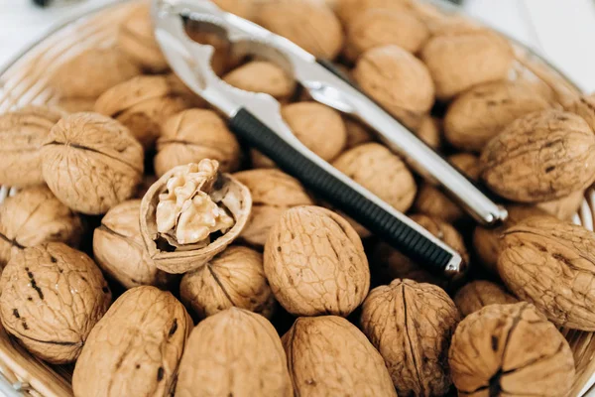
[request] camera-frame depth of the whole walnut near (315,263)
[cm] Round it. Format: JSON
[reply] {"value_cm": 23}
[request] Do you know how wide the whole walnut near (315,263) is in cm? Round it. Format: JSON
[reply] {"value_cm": 3}
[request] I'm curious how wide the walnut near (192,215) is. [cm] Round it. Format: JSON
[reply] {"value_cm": 4}
